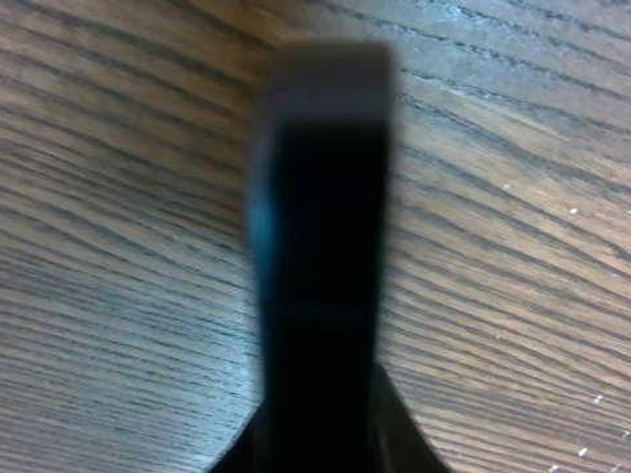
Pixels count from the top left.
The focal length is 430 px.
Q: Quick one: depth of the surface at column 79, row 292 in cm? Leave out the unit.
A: 10.8
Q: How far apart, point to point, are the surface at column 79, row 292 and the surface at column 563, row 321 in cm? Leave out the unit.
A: 12.8
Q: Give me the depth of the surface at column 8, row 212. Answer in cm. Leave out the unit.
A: 9.9
